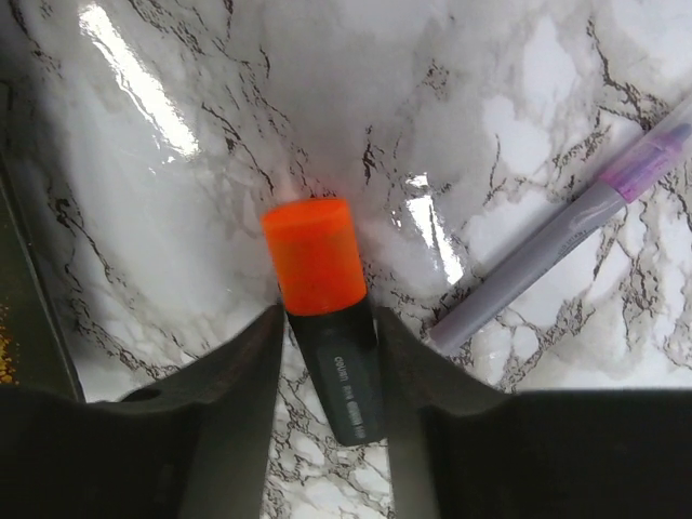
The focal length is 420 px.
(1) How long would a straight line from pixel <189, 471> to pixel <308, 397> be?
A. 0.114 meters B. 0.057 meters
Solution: A. 0.114 meters
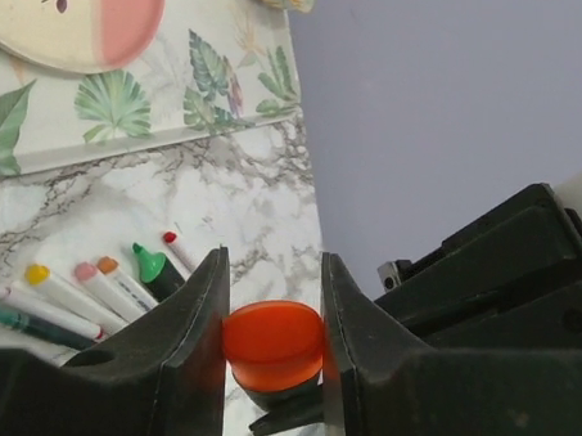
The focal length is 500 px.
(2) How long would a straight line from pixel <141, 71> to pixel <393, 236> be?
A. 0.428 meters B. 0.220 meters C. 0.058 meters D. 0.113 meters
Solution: A. 0.428 meters
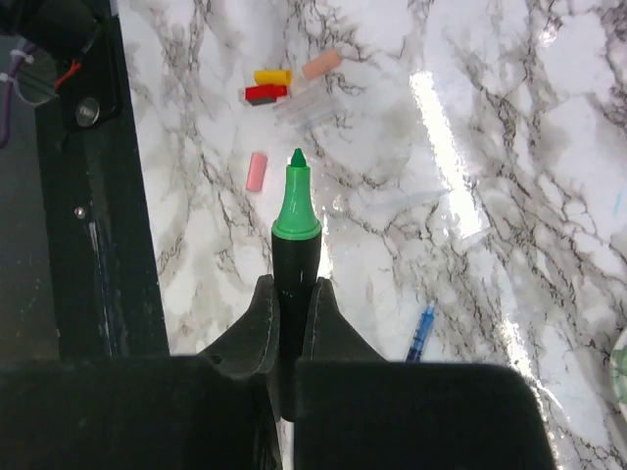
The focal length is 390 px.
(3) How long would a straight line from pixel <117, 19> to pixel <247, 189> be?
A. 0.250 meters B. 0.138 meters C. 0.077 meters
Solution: A. 0.250 meters
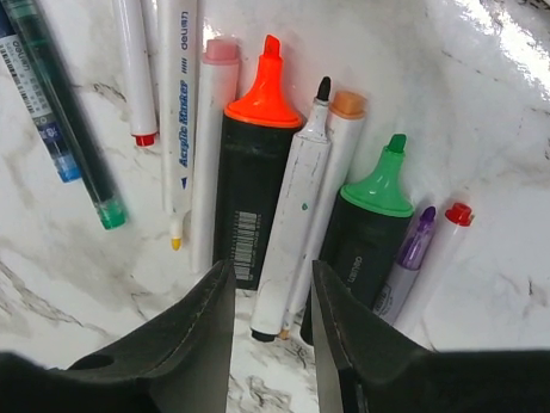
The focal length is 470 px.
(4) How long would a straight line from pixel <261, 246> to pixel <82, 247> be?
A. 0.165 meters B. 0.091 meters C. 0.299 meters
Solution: B. 0.091 meters
